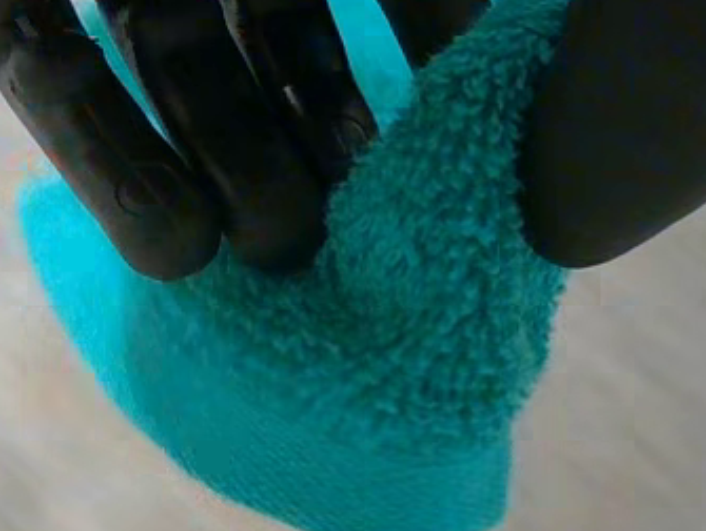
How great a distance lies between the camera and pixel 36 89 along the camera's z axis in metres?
0.12

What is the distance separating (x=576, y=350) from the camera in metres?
0.56

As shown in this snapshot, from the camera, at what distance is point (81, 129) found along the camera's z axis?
12.1cm

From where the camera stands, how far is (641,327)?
0.57 meters

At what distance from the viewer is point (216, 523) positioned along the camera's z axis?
559 millimetres

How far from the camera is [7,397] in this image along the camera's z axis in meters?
0.56

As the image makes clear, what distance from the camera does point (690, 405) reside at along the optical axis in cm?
56.3

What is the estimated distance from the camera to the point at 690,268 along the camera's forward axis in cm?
57.2

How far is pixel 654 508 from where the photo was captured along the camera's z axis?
21.86 inches
